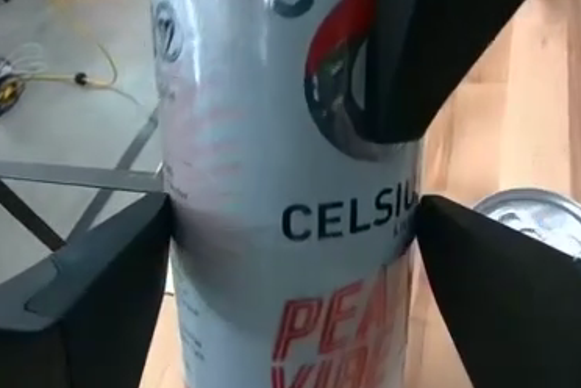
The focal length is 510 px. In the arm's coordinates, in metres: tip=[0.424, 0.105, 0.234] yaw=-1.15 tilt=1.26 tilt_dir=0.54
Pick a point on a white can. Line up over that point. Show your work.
White can: at (295, 197)
Spot straight below the gripper: (296, 215)
Error right in the picture ≈ 0.006 m
Error up in the picture ≈ -0.014 m (measured parallel to the ground, though from here the point appears above the landing spot)
Picture right, in the arm's axes = (cos(yaw), sin(yaw)) = (cos(-1.15), sin(-1.15)) = (0.408, -0.913)
Picture up, in the arm's axes = (-sin(yaw), cos(yaw)) = (0.913, 0.408)
Move = error right × picture right + error up × picture up = 0.006 × (0.408, -0.913) + (-0.014) × (0.913, 0.408) = (-0.010, -0.011) m
Goal = tip + move = (0.424, 0.105) + (-0.010, -0.011) = (0.414, 0.094) m
Distance to move = √((-0.010)² + (-0.011)²) = 0.015 m
Lined up before moving (within 0.02 m)? 0.015 < 0.02, so yes
